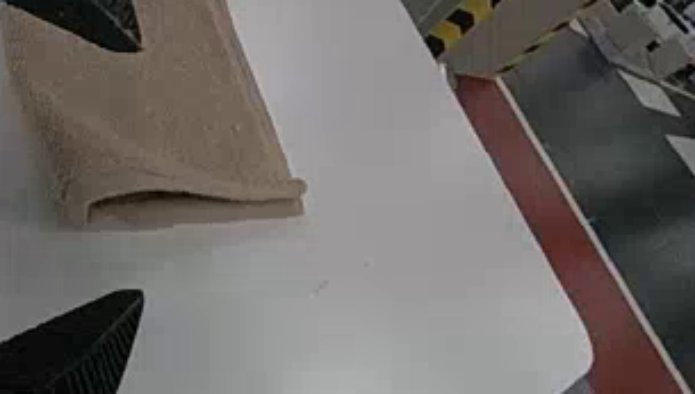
Compute the depth of the spot at (42,194) in camera coordinates.
approximately 0.248 meters
Compute the depth of the spot at (589,222) in camera coordinates.
approximately 2.924 meters
Compute the depth of the spot at (481,67) in camera coordinates.
approximately 2.869 meters
Compute the depth of the spot at (438,342) in camera coordinates.
approximately 0.380 meters
Compute the depth of the spot at (666,137) in camera coordinates.
approximately 5.615 meters
Compute the depth of the spot at (158,105) in camera coordinates.
approximately 0.310 meters
